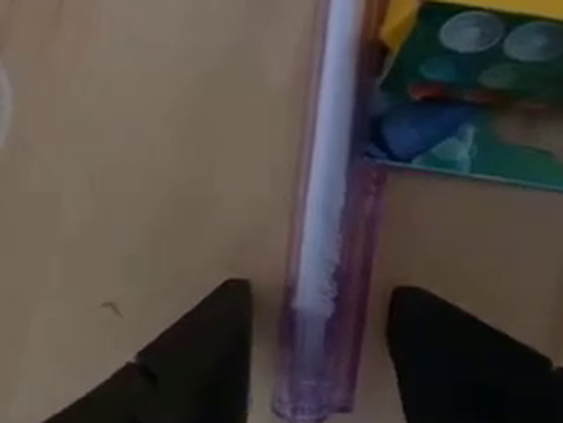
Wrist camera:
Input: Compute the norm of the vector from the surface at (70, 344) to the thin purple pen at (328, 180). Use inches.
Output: roughly 2.2in
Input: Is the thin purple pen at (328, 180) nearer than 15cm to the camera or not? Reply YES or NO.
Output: YES
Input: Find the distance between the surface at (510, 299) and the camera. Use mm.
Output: Looks like 114mm.
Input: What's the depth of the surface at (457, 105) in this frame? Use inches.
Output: Estimated at 4.1in.
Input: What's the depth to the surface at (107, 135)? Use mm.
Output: Maybe 110mm.
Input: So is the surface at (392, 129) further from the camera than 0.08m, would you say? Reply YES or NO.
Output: YES
